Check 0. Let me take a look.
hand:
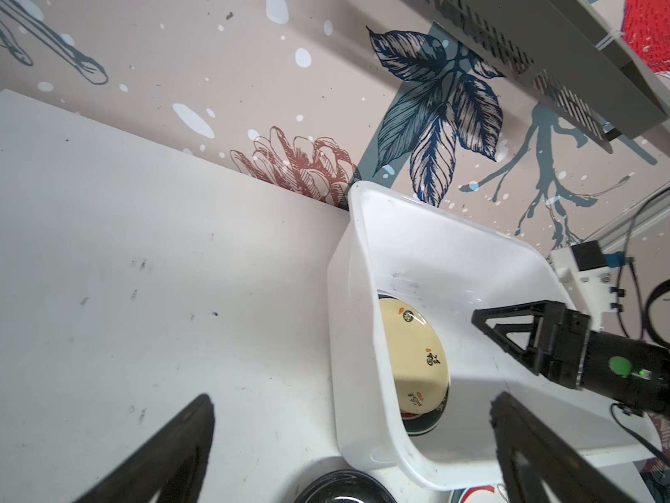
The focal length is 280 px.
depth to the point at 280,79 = 16.8 inches
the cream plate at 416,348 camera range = 16.8 inches
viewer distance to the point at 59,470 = 9.0 inches
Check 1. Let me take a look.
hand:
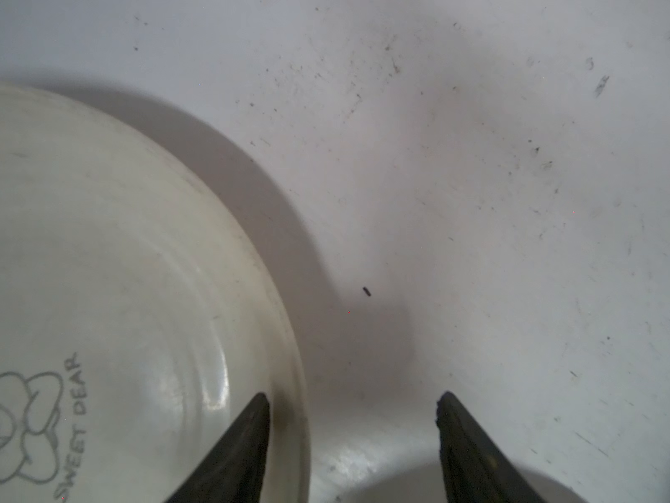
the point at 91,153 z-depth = 4.0 inches
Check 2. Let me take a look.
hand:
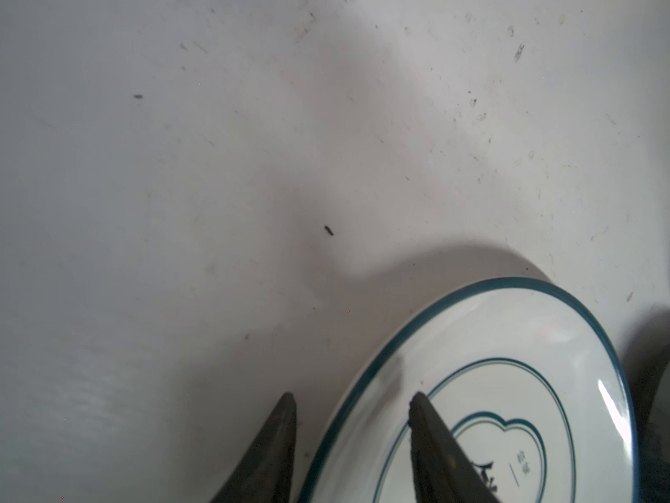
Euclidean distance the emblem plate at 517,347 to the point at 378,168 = 3.7 inches
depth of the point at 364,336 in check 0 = 10.1 inches
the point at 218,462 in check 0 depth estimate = 10.6 inches
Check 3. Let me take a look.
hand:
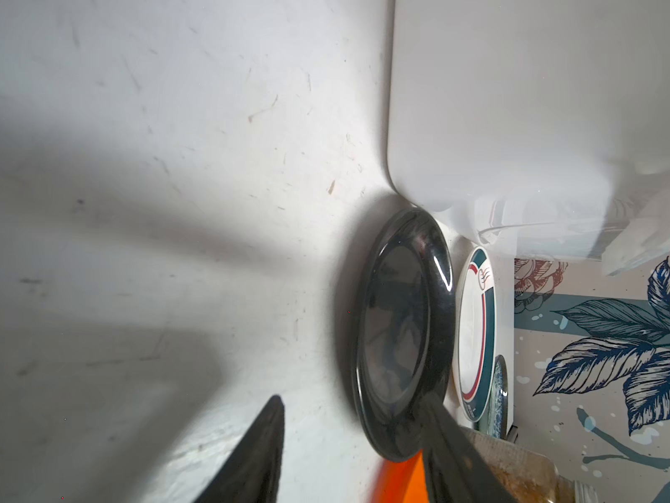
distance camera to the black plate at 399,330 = 7.4 inches
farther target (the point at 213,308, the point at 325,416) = the point at 325,416
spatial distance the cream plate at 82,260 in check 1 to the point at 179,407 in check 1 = 2.3 inches
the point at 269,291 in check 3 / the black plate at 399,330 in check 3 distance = 4.1 inches
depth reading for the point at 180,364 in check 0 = 11.9 inches
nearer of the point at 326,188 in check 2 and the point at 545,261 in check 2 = the point at 326,188 in check 2
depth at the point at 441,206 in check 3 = 7.3 inches
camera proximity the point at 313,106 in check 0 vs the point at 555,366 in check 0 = the point at 555,366 in check 0
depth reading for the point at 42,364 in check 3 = 2.8 inches
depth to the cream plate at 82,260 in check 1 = 4.1 inches
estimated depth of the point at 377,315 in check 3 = 6.5 inches
